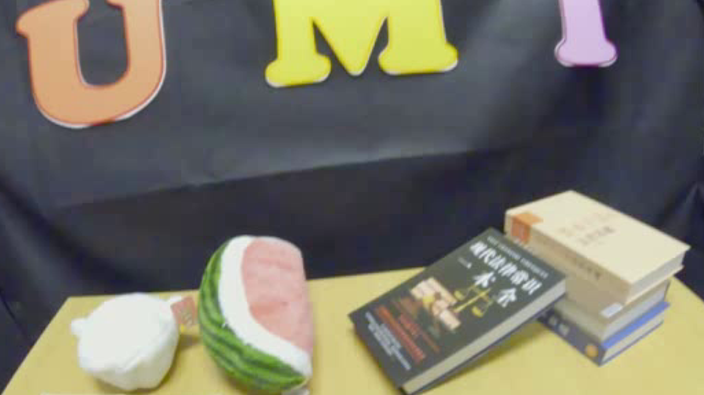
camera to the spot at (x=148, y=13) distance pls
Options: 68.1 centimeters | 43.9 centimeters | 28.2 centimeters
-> 68.1 centimeters
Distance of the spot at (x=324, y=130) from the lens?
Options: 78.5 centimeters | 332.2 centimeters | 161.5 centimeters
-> 78.5 centimeters
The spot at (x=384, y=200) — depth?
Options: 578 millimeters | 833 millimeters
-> 833 millimeters
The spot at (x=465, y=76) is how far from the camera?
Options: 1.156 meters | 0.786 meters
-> 0.786 meters
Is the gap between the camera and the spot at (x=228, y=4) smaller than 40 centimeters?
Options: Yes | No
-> No
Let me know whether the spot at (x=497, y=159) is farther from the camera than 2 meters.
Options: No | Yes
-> No
